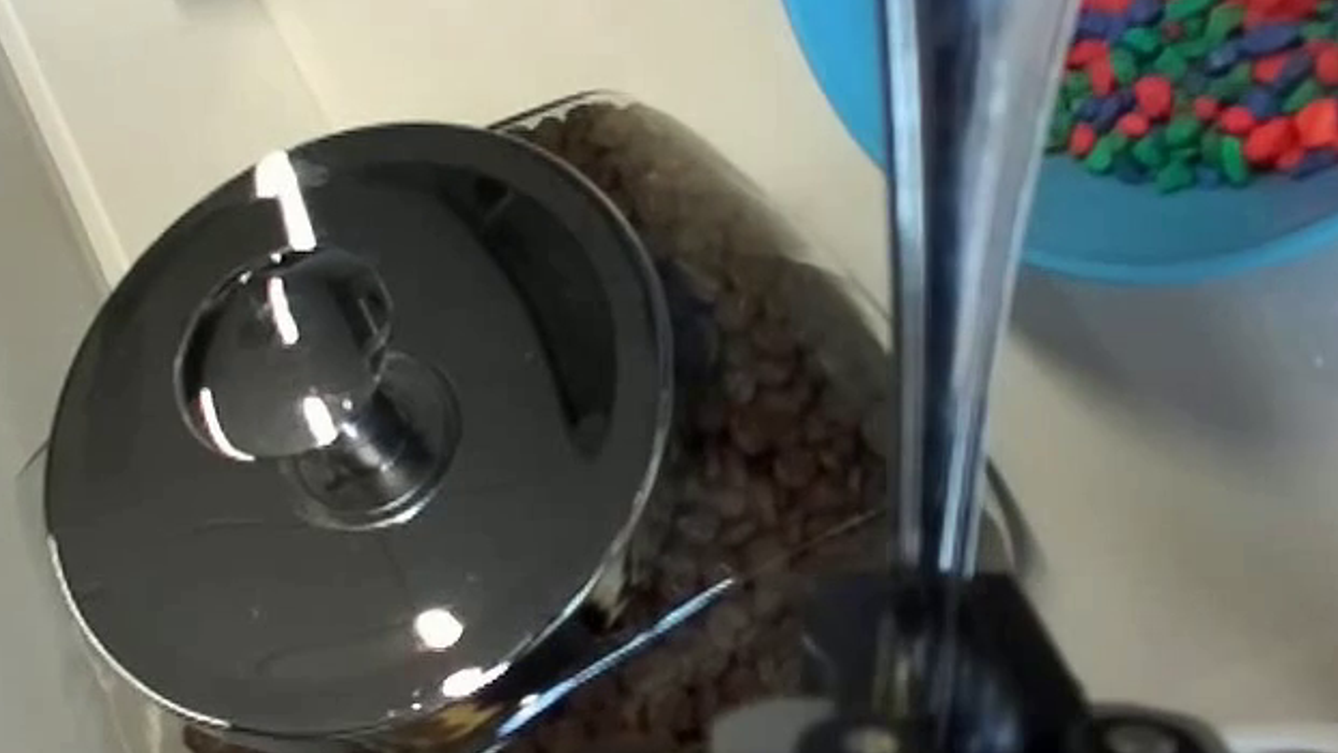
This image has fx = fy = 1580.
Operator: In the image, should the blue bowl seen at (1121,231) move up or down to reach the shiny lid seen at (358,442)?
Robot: Down.
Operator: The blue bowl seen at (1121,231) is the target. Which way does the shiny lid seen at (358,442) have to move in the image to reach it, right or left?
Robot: Right.
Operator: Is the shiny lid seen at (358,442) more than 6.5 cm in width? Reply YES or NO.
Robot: YES.
